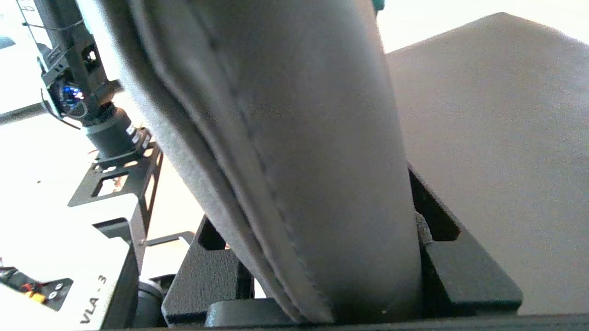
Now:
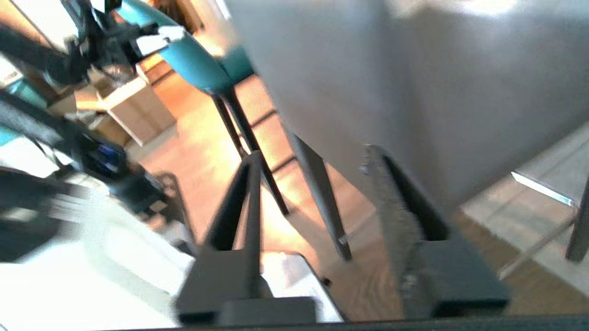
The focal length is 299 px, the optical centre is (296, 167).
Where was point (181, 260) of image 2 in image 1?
[89, 245]
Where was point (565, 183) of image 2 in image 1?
out of view
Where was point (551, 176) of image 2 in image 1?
out of view
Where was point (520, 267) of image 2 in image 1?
out of view
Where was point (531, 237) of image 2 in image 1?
out of view
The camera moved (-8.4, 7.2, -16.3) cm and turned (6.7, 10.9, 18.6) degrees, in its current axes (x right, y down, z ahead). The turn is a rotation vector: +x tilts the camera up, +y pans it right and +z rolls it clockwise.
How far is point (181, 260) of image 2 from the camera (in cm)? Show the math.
Match in image 1: (89, 245)
Lens distortion: small
Without the rotation = (89, 245) rotated by (-6.7, -10.9, -18.6) degrees = (29, 388)
Shift in x = 29 - 181 = -152 px
Pixels from centre = 29 - 296 = -267 px
Depth = (focal length * move right - pixels from centre * move ahead) / shift = (299 * (-8.4) - (-267) * (-16.3)) / (-152) = (-2511.6 - 4352.1) / (-152) = -6863.7 / (-152) = 45.2 cm
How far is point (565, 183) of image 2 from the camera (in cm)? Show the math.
Match in image 1: out of view, so can't triangulate
Depth by eye ~ 86.5 cm
